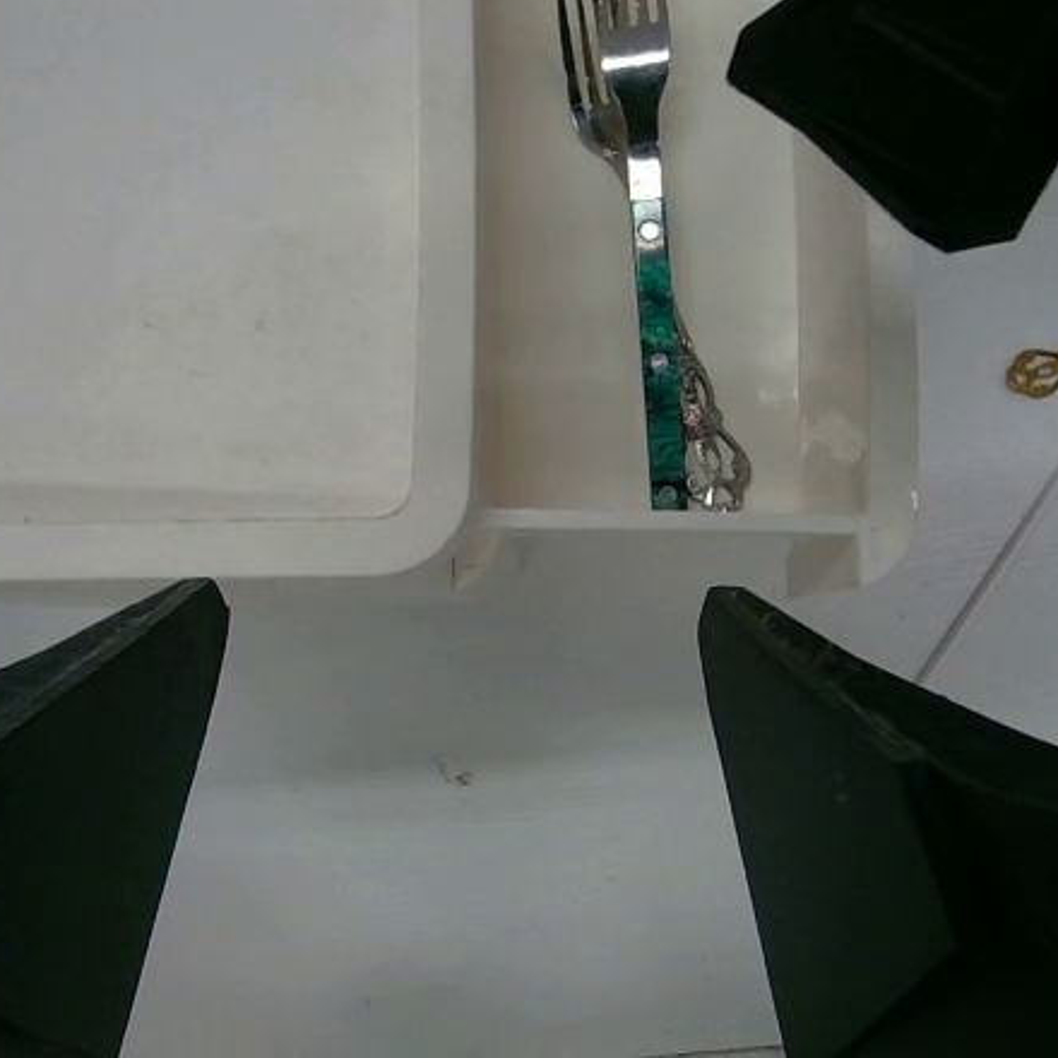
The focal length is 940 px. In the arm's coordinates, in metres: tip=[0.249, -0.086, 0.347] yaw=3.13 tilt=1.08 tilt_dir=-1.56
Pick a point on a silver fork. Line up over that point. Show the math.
Silver fork: at (631, 30)
Going straight down, the gripper lands at: (519, 655)
Offset right in the image ≈ 0.046 m
Offset up in the image ≈ 0.217 m
Image right, in the arm's axes = (cos(yaw), sin(yaw)) = (cos(3.13), sin(3.13)) = (-1.000, 0.012)
Image up, in the arm's axes = (-sin(yaw), cos(yaw)) = (-0.012, -1.000)
Move = offset right × image right + offset up × image up = 0.046 × (-1.000, 0.012) + 0.217 × (-0.012, -1.000) = (-0.049, -0.216) m
Goal = tip + move = (0.249, -0.086) + (-0.049, -0.216) = (0.200, -0.302) m
Length of the move = √((-0.049)² + (-0.216)²) = 0.221 m
Already lined up (within 0.02 m)? 0.221 ≥ 0.02, so no
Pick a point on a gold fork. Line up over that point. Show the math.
Gold fork: at (1037, 373)
Going straight down, the gripper lands at: (519, 655)
Offset right in the image ≈ 0.268 m
Offset up in the image ≈ 0.143 m
Image right, in the arm's axes = (cos(yaw), sin(yaw)) = (cos(3.13), sin(3.13)) = (-1.000, 0.012)
Image up, in the arm's axes = (-sin(yaw), cos(yaw)) = (-0.012, -1.000)
Move = offset right × image right + offset up × image up = 0.268 × (-1.000, 0.012) + 0.143 × (-0.012, -1.000) = (-0.270, -0.140) m
Goal = tip + move = (0.249, -0.086) + (-0.270, -0.140) = (-0.021, -0.226) m
Length of the move = √((-0.270)² + (-0.140)²) = 0.304 m
Already lined up (within 0.02 m)? 0.304 ≥ 0.02, so no
